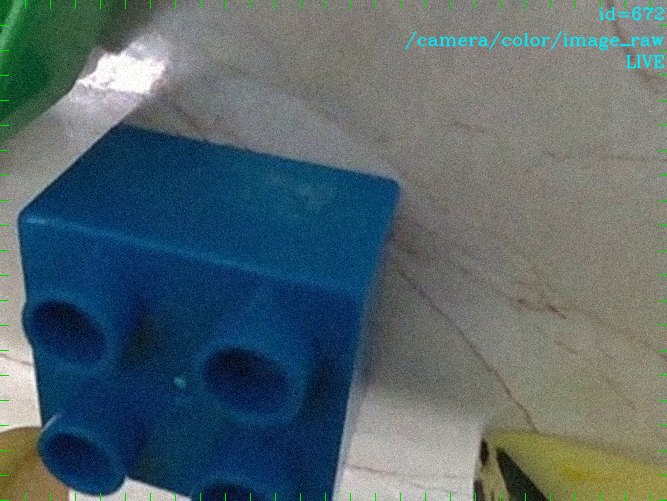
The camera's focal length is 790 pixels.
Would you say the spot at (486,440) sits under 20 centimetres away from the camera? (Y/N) Y
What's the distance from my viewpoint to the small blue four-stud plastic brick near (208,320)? 6.8 centimetres, roughly.
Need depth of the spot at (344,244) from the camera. The spot at (344,244) sits about 6.9 centimetres away.
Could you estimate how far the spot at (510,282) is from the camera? I'd estimate 8.2 centimetres.
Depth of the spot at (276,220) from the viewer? 7.1 centimetres.
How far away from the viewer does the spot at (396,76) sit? Approximately 7.2 centimetres.
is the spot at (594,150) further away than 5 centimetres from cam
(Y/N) Y
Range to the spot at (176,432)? Close to 7.7 centimetres.
